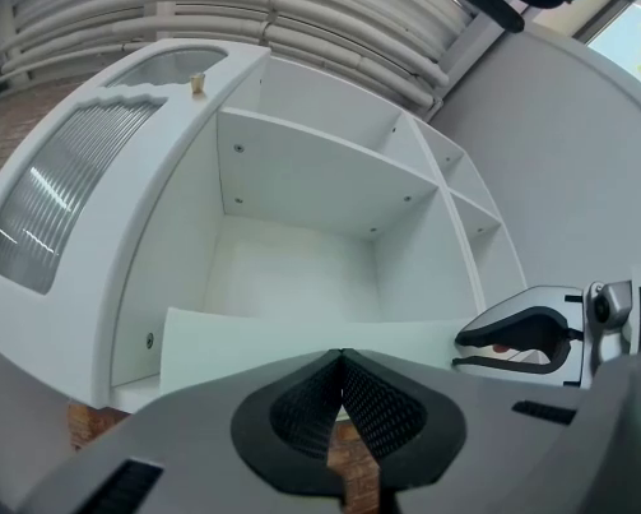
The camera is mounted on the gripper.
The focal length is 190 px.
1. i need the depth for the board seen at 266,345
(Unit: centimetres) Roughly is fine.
Approx. 11 cm.
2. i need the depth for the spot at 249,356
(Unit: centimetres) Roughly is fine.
Approx. 11 cm.
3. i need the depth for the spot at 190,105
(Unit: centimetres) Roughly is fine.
Approx. 17 cm.
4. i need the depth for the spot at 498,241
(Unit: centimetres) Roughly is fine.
Approx. 40 cm.
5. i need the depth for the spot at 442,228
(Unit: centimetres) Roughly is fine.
Approx. 30 cm.
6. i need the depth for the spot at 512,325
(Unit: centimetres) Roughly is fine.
Approx. 11 cm.
